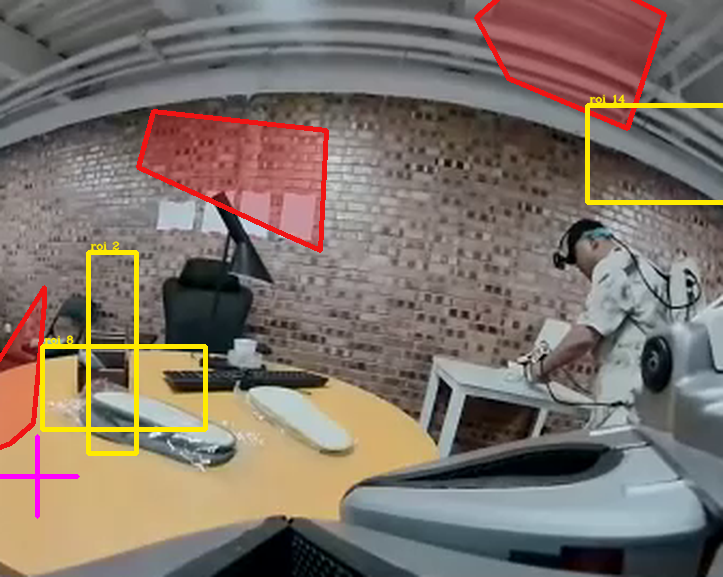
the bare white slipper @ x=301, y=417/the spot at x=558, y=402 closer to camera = The bare white slipper @ x=301, y=417.
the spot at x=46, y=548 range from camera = 13 centimeters.
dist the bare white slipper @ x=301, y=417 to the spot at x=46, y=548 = 44 centimeters.
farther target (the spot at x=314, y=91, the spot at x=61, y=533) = The spot at x=314, y=91.
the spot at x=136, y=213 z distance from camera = 209 centimeters.
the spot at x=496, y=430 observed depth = 200 centimeters.
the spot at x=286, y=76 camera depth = 212 centimeters.
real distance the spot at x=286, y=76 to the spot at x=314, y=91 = 24 centimeters.
